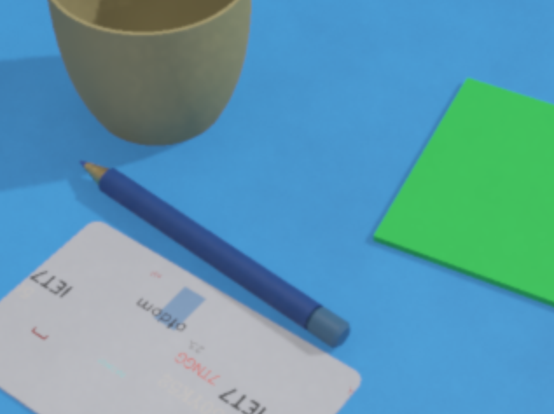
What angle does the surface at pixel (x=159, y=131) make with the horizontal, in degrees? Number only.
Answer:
70
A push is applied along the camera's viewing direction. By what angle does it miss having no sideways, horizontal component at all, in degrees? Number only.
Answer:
43
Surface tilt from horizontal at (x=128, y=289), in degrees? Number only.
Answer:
0
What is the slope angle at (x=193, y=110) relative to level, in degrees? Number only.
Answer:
76
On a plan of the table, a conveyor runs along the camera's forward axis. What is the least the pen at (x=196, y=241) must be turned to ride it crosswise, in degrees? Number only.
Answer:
40
